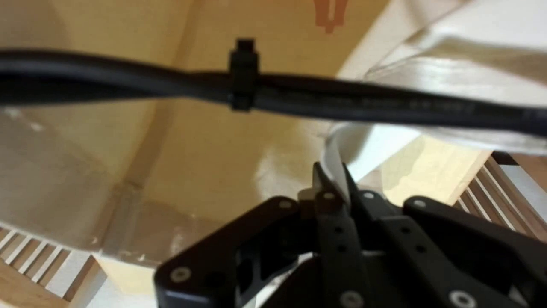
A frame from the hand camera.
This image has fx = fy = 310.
[request] Between the spot at (66, 273) and the spot at (513, 254), what's the distance (centimeters)? Roughly is fine.
[reply] About 104 cm.
[request] Length of the straight line joining the spot at (494, 164) and the spot at (116, 296) (centimeters)? Roughly is fine.
[reply] About 109 cm.
[request] I want to know how far the spot at (66, 273) is from the camera. (Unit: centimeters) Roughly is fine.
[reply] About 86 cm.
[request] Verify: the spot at (410, 178) has smaller depth from the camera than the spot at (478, 213). True or false?
[reply] True.
[request] Which one is farther, camera-wise: the spot at (494, 164) or the spot at (519, 285)?
[reply] The spot at (494, 164).
[request] How far is the spot at (410, 178) to the spot at (478, 213) (centimeters)? Roughly is fine.
[reply] About 39 cm.
[request] I'd like the distance from the camera to the spot at (116, 296). (Unit: centimeters) Roughly is fine.
[reply] About 96 cm.
